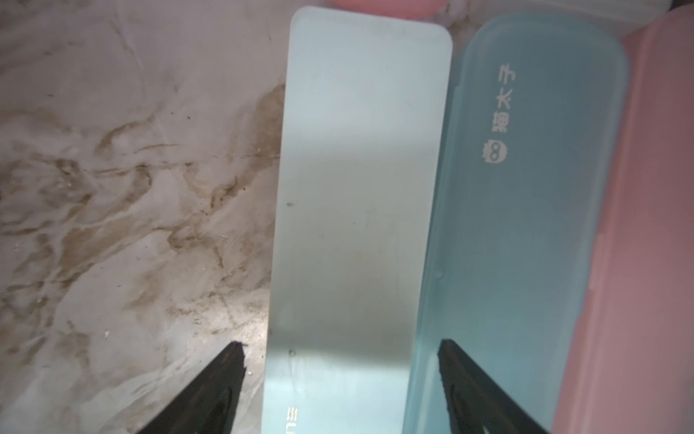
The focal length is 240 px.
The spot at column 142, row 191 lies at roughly 12.1 cm from the camera.
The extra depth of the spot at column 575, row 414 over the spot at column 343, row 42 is 3.0 cm.
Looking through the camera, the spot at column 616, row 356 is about 11.7 cm away.
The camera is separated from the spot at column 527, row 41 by 10.3 cm.
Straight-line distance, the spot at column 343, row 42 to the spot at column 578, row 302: 15.3 cm.
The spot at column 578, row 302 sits 11.7 cm from the camera.
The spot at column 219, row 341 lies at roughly 12.9 cm from the camera.
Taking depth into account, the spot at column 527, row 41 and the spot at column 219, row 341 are 19.6 cm apart.
